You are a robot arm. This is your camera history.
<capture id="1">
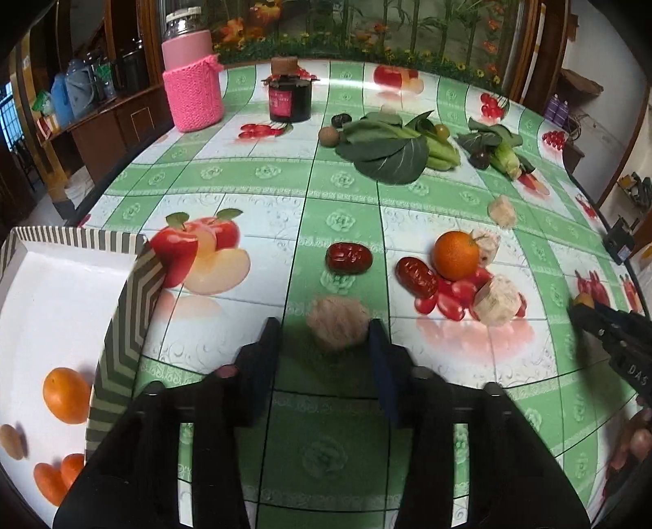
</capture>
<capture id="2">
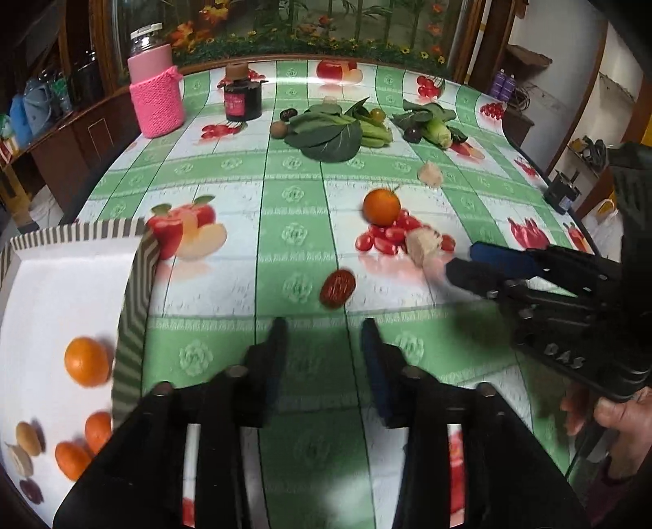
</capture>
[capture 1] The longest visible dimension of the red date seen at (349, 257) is 2.8cm.
